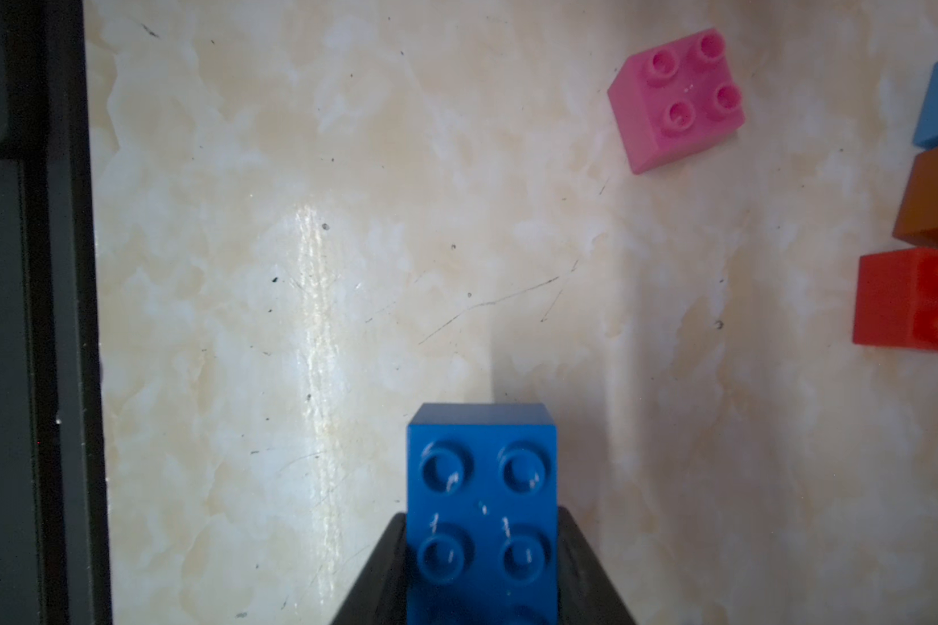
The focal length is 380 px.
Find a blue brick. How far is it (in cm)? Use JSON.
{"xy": [482, 450], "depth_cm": 8.1}
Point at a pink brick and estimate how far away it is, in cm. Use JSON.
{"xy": [676, 99], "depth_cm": 12.1}
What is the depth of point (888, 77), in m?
0.148
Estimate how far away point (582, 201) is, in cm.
14.3
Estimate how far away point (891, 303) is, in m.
0.132
